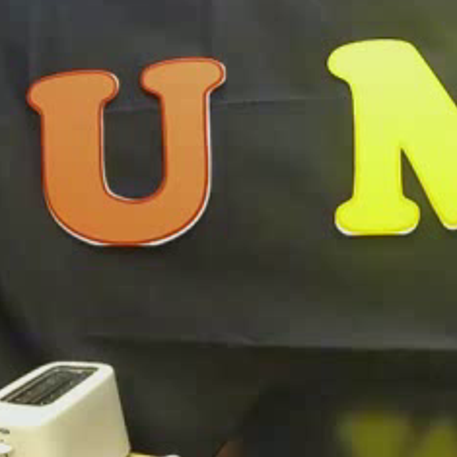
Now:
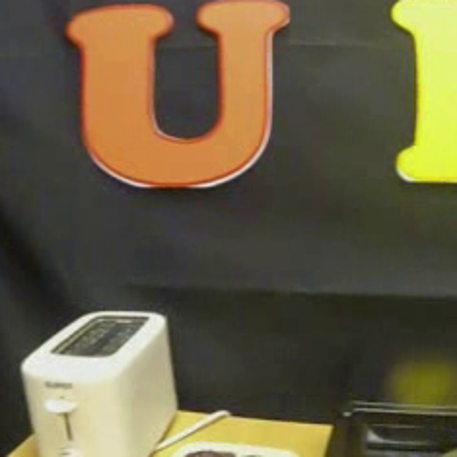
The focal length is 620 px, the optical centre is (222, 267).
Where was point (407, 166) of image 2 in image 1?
[346, 219]
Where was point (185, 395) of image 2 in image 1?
[139, 439]
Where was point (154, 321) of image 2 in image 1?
[102, 372]
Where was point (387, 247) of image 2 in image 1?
[332, 300]
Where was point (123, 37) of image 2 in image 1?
[75, 103]
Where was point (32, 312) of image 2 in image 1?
[9, 358]
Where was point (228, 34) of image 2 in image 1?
[169, 95]
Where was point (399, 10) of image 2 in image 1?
[335, 60]
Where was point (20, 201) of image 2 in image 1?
out of view
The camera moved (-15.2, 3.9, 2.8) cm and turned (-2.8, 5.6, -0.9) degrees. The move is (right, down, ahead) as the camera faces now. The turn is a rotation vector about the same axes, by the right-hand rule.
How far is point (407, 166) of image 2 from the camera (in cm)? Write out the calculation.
Match in image 1: (346, 219)
Lens distortion: too large to triangulate
Depth by eye ≈ 76.5 cm
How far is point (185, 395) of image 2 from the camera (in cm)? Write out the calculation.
Match in image 1: (139, 439)
Lens distortion: too large to triangulate
Depth by eye ≈ 85.7 cm
